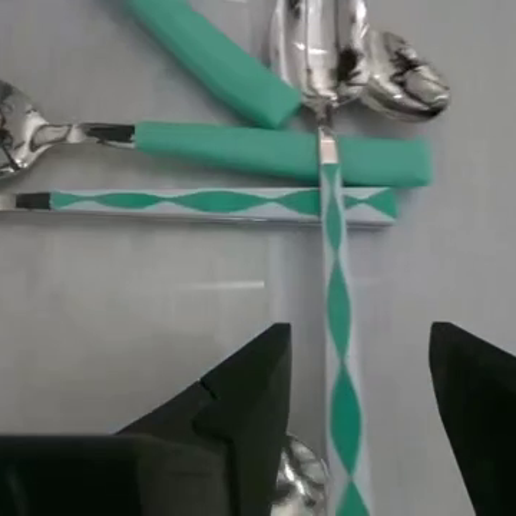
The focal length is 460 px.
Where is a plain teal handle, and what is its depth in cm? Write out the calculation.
Pixel: (241, 80)
Edges: (196, 75), (227, 37)
Size in pixels = √((227 − 196)² + (75 − 37)²) = 49 px
True size ≈ 1.8 cm
Depth = focal length × true size ÷ size in pixels = 460 × 1.8 ÷ 49 = 16.9 cm
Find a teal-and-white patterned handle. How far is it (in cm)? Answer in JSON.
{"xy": [221, 205], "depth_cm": 15.7}
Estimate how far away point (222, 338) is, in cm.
15.8
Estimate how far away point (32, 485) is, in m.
0.035
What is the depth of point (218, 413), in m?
0.063
